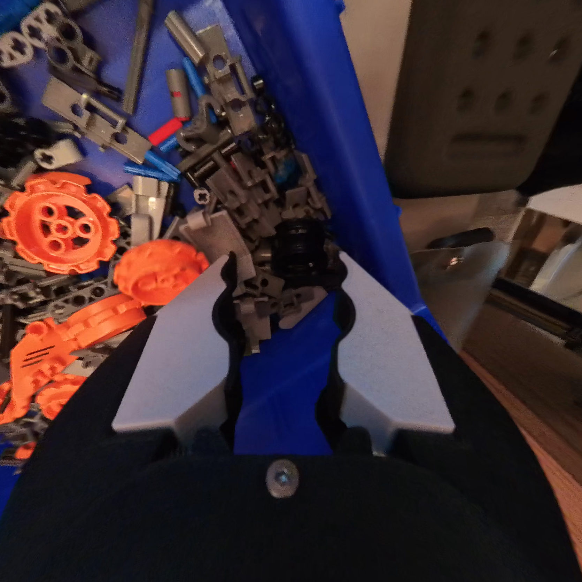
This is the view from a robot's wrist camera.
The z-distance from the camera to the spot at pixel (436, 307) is 22cm.
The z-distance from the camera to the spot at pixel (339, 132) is 10cm.
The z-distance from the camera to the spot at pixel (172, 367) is 7cm.
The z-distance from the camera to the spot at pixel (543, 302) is 26cm.
